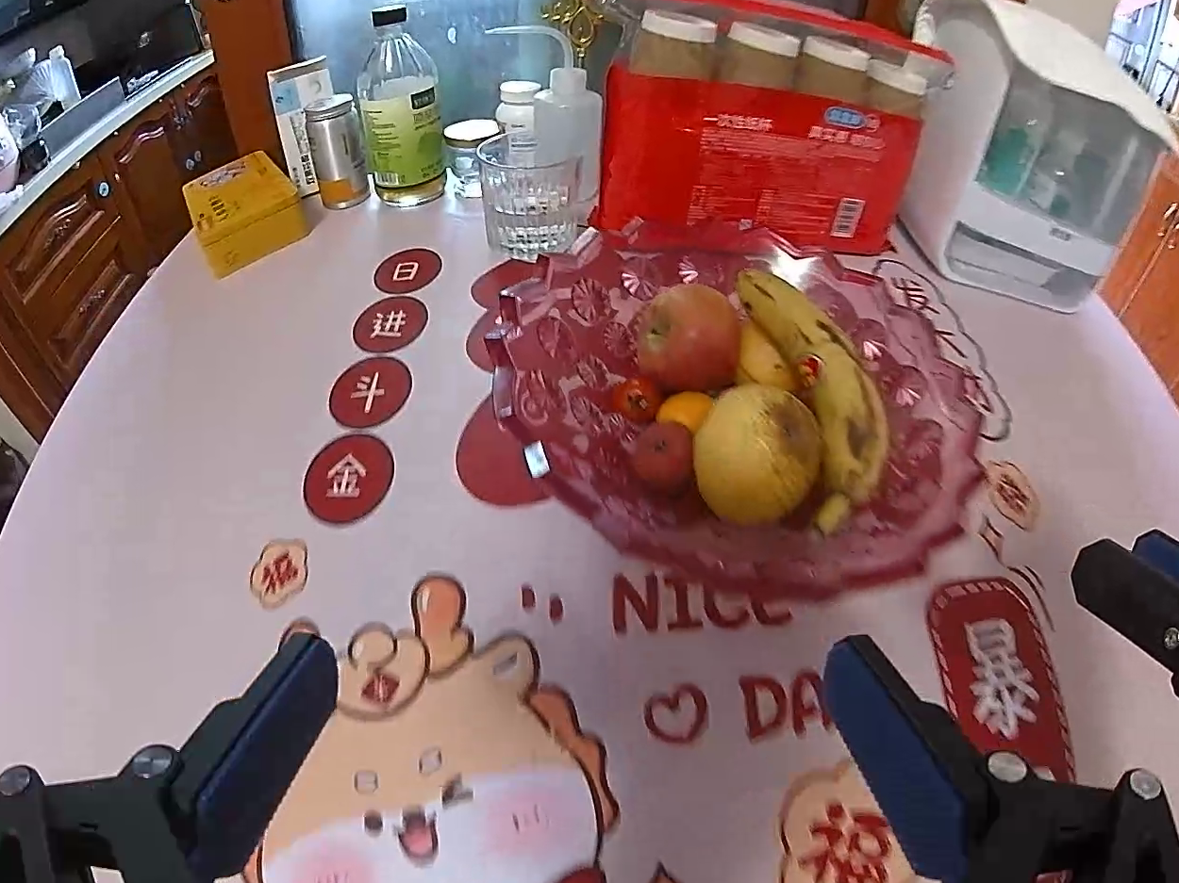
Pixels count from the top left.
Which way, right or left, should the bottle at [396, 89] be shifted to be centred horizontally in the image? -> right
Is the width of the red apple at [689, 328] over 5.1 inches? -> no
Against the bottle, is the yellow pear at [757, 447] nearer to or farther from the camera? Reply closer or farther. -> closer
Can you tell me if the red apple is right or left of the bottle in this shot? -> right
